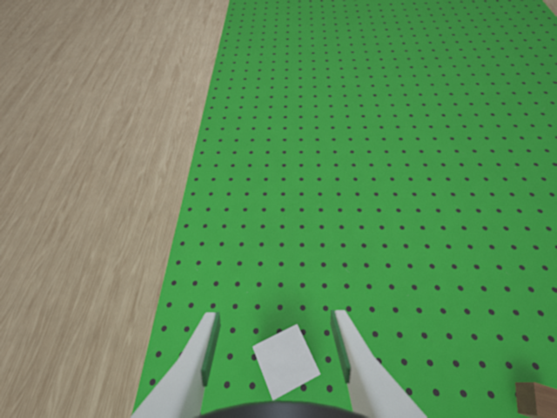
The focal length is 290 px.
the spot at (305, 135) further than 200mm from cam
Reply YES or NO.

YES.

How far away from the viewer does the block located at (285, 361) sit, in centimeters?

~27.6cm.

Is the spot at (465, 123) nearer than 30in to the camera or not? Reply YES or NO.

YES.

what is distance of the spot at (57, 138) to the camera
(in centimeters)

~162.9cm.

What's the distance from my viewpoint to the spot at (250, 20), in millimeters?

~683mm.

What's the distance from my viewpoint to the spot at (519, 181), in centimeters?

~42.4cm.

